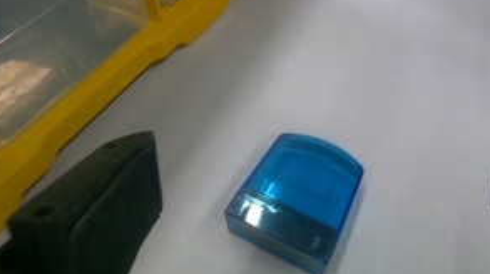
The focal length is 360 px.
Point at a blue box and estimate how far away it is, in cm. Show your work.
Pixel: (295, 202)
Edges: (269, 251), (326, 143)
Size in the image = √((326 - 269)² + (251 - 143)²) = 122 px
Real size ≈ 6.0 cm
Distance from the camera = focal length × real size / size in the image = 360 × 6.0 / 122 = 17.7 cm
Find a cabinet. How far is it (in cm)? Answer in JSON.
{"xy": [92, 22], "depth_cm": 19.6}
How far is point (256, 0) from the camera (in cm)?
29.6
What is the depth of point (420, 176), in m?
0.205
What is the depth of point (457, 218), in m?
0.191
